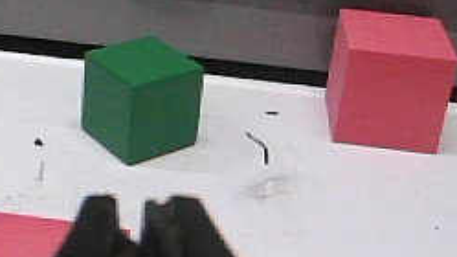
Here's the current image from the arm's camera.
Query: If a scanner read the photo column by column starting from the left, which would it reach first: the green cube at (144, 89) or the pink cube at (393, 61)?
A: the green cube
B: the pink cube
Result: A
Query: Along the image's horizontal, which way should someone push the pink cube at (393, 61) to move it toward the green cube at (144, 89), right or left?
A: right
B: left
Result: B
